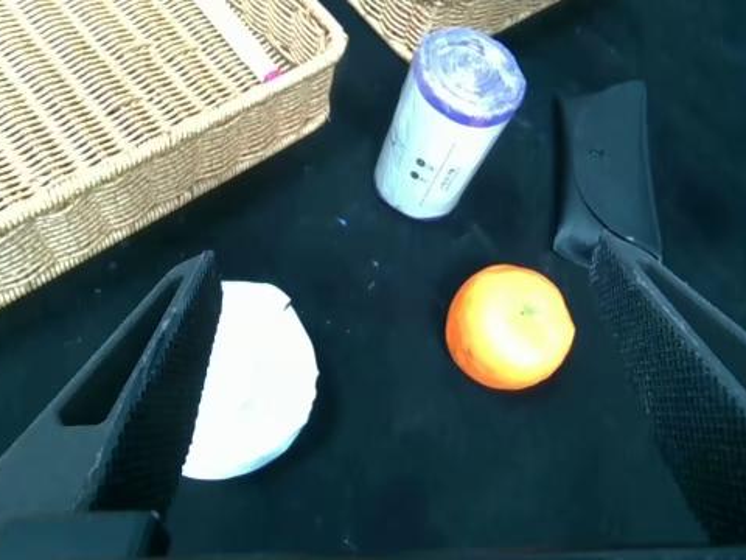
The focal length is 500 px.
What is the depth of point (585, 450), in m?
0.31
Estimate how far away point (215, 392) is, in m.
0.26
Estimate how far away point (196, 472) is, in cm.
24.6
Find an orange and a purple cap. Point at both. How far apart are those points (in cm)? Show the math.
Orange: pixel (510, 327), depth ≈ 28.4 cm
Purple cap: pixel (465, 69), depth ≈ 26.8 cm
Difference in the image plane ≈ 14.3 cm
Depth difference = 28.4 - 26.8 = 1.6 cm
Straight-line distance = √(difference in the image plane² + depth difference²) = √(14.3² + 1.6²) = 14.4 cm
